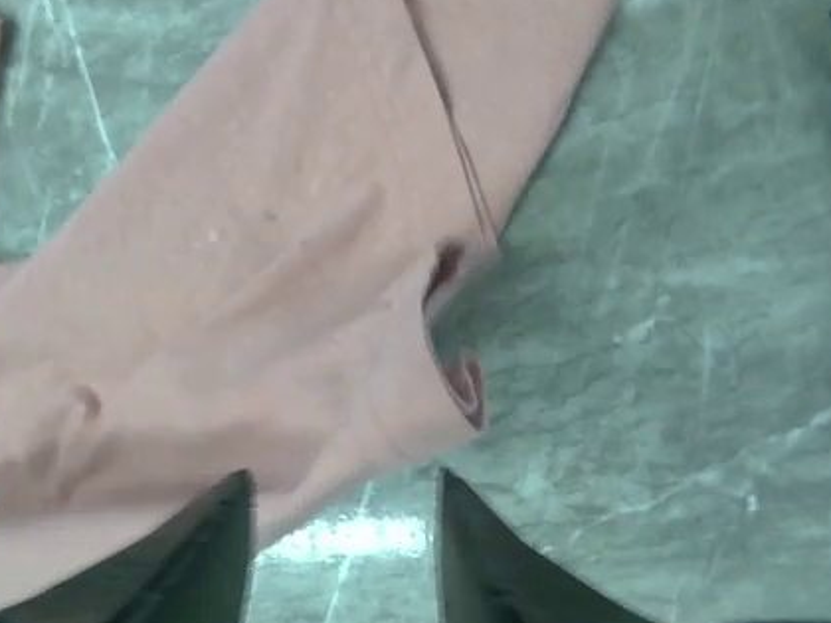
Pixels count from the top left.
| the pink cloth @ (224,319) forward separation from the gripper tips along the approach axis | 0.172 m |
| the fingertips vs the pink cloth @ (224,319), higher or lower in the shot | lower |
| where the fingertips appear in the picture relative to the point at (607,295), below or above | below |
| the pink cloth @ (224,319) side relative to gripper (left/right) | left |
